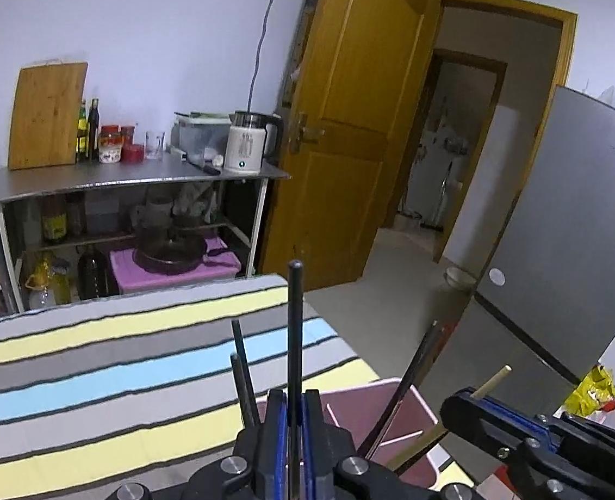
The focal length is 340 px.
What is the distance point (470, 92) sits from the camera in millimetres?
2861

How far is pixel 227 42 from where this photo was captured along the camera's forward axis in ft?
4.409

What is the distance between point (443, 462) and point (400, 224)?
335.8cm

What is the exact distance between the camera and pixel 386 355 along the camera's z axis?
1.611 m

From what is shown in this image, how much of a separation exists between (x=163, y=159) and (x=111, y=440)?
1.260 m

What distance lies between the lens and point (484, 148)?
8.243ft

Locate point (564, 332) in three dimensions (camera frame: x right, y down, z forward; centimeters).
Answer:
(77.7, 20.4, 76.6)

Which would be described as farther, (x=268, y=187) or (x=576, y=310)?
(x=268, y=187)

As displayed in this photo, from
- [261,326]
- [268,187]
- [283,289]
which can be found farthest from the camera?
[268,187]

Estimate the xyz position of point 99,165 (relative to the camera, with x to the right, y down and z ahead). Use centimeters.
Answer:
(-80.7, -37.4, 111.3)

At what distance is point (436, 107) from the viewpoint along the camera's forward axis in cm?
320.5

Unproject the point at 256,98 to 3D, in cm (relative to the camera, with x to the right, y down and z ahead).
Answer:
(-24.7, -79.1, 158.7)

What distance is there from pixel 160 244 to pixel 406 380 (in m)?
1.276

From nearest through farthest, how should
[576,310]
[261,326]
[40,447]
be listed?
[40,447] → [261,326] → [576,310]

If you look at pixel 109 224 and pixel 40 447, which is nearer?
pixel 40 447

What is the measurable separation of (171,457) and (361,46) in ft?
5.395

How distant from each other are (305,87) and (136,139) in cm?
76.7

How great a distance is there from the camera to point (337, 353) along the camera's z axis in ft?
1.582

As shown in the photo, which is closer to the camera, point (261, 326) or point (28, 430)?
point (28, 430)

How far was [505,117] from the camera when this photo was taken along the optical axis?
228.7 cm

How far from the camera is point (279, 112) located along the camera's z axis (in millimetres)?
1692

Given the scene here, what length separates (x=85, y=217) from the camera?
3.924 feet

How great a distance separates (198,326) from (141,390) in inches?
5.75
